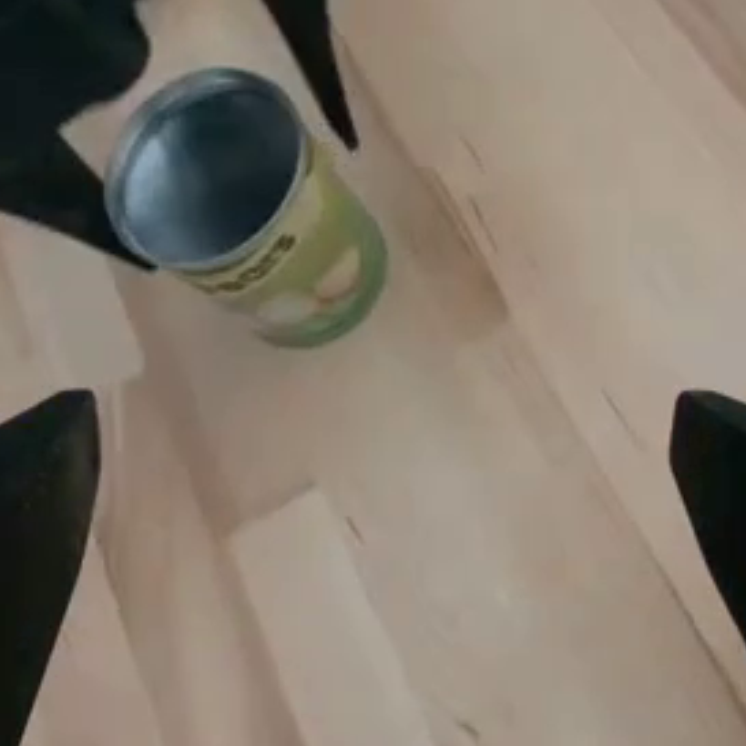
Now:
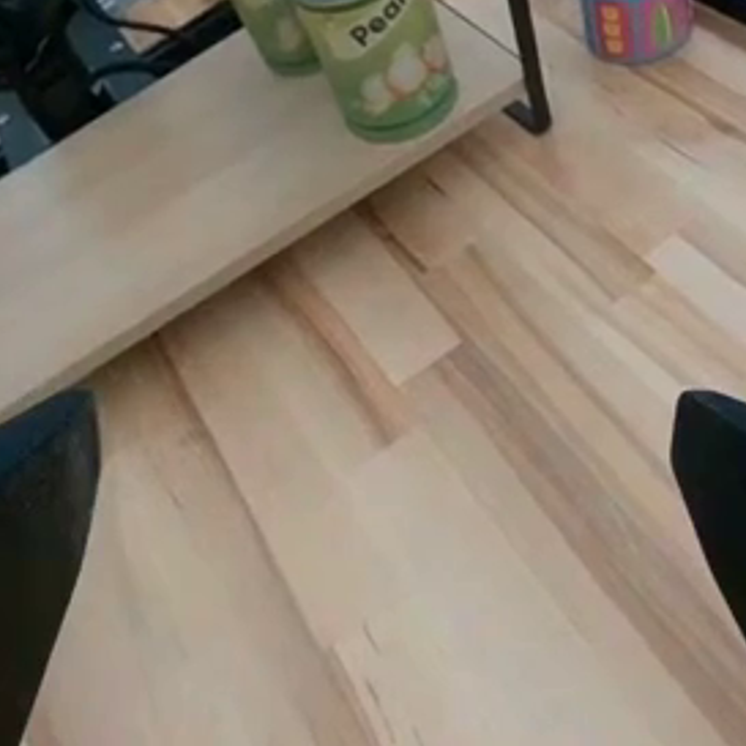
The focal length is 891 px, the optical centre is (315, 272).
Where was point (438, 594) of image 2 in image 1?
[553, 114]
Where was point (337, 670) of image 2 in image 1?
[438, 188]
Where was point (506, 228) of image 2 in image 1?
out of view
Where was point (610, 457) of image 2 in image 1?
out of view
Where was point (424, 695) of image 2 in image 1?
[533, 210]
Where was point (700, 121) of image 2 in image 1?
out of view
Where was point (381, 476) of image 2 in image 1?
out of view
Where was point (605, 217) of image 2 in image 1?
out of view
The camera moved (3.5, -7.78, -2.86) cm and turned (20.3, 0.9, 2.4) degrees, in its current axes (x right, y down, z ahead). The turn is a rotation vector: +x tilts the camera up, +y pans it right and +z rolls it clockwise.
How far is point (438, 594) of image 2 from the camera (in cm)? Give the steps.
Same point in image 1: (553, 114)
Lens distortion: small
With the camera's turn undone = (553, 114) rotated by (-20.3, -0.9, -2.4) degrees = (538, 423)
Parallax in y = 423 - 594 = -171 px
Pixels from centre = 423 - 272 = 151 px
Depth = (focal length × move down - pixels from centre × move ahead) / parallax = (891 × (-7.78) - 151 × (-2.86)) / (-171) = (-6931.98 - (-431.86)) / (-171) = -6500.12 / (-171) = 38.0 cm
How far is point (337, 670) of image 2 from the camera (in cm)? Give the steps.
Same point in image 1: (438, 188)
Lens distortion: small
With the camera's turn undone = (438, 188) rotated by (-20.3, -0.9, -2.4) degrees = (430, 504)
Parallax in y = 504 - 670 = -166 px
Pixels from centre = 504 - 272 = 232 px
Depth = (focal length × move down - pixels from centre × move ahead) / parallax = (891 × (-7.78) - 232 × (-2.86)) / (-166) = (-6931.98 - (-663.52)) / (-166) = -6268.46 / (-166) = 37.8 cm
